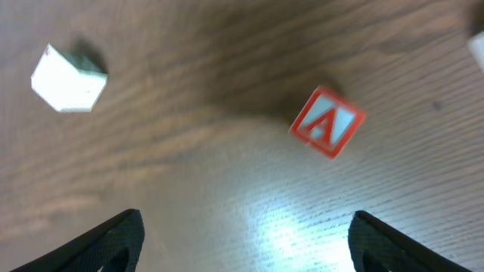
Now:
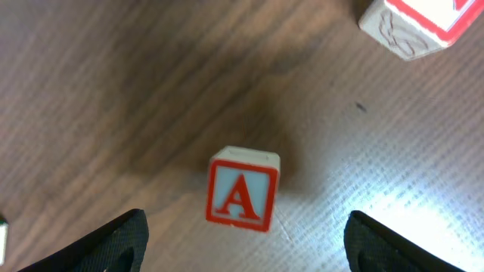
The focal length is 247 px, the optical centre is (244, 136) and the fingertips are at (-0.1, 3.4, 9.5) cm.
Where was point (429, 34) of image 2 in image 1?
out of view
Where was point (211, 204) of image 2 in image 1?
[301, 120]
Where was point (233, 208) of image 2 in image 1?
[315, 131]
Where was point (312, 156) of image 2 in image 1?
[379, 125]
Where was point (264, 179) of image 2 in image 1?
[350, 118]
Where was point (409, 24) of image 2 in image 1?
out of view
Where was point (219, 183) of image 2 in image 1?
[315, 107]
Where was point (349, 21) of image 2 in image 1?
[462, 34]
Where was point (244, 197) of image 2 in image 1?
[329, 125]
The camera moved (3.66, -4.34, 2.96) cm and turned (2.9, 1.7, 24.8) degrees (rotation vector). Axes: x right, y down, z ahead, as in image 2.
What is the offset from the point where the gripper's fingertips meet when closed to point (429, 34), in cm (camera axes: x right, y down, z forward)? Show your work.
Same point in image 1: out of view, so can't triangulate
Depth by eye: about 8.9 cm
Right of the camera: about 6.8 cm
Down from the camera: about -3.7 cm
Offset = (right, down, depth) - fingertips = (6.8, -3.7, 8.9) - (-0.1, 3.4, 9.5) = (6.9, -7.1, -0.6) cm
Between the fingers? no
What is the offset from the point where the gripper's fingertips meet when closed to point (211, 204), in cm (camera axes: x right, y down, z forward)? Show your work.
Same point in image 1: (301, 120)
Lens distortion: small
Corrected for the turn = (301, 120) rotated by (-2.9, -1.7, -24.8) degrees = (284, 112)
Shift in y = 112 - 204 = -92 px
Pixels from centre = 112 - 136 = -24 px
Depth = (focal length * move down - pixels from centre * move ahead) / shift = (247 * (-4.34) - (-24) * 2.96) / (-92) = (-1071.98 - (-71.04)) / (-92) = -1000.94 / (-92) = 10.9 cm
Right of the camera = (x - centre x) * depth / focal length = (211 - 244) * 10.9 / 247 = -1.5 cm
Down from the camera = (y - centre y) * depth / focal length = (204 - 136) * 10.9 / 247 = 3.0 cm
Offset = (right, down, depth) - fingertips = (-1.5, 3.0, 10.9) - (-0.1, 3.4, 9.5) = (-1.4, -0.4, 1.4) cm
Between the fingers? maybe
